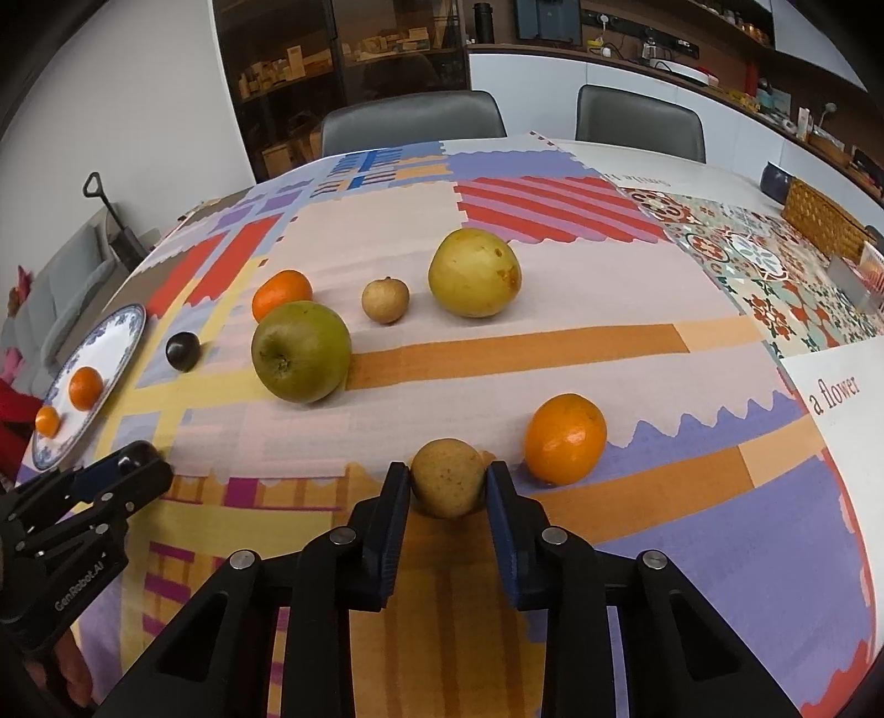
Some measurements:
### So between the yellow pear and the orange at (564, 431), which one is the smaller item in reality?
orange

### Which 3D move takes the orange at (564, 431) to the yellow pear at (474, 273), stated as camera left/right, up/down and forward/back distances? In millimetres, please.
27 to the left, 70 up, 46 forward

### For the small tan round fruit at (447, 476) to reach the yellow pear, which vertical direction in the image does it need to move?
up

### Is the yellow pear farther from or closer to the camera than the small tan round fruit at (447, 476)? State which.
farther

